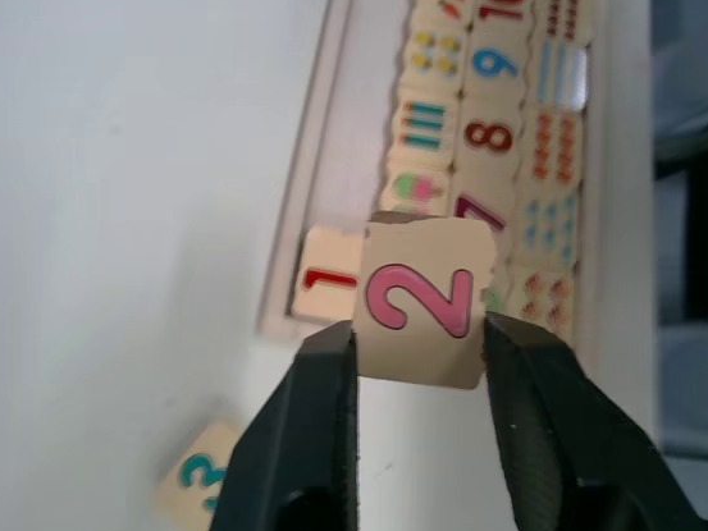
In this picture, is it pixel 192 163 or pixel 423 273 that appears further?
pixel 192 163

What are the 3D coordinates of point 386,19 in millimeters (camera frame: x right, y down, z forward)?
(14, -110, 227)

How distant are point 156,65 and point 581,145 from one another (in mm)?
184

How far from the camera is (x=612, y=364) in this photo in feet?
0.638

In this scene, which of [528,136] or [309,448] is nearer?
[309,448]

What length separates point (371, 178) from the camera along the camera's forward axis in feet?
0.675

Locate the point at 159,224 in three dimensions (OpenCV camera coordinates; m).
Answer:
(-0.076, -0.016, 0.200)

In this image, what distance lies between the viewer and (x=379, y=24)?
22.6 cm

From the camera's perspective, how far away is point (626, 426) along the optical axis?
0.209ft

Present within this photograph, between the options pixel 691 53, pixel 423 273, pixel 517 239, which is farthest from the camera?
pixel 691 53

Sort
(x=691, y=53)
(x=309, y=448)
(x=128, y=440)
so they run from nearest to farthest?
(x=309, y=448) < (x=128, y=440) < (x=691, y=53)

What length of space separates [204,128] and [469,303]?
0.156 m

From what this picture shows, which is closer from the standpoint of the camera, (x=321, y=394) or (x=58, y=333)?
(x=321, y=394)

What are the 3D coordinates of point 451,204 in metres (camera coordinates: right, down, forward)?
(0.039, -0.025, 0.203)

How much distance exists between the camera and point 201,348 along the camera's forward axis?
0.189 meters

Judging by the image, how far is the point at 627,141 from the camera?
8.67 inches

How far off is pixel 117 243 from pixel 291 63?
0.342ft

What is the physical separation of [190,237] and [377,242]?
0.400 ft

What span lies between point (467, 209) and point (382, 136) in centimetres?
4.7

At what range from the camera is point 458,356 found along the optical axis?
0.317 feet

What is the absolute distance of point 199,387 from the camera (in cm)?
18.5

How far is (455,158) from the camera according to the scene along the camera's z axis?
8.20 inches

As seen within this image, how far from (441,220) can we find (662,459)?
0.055 m
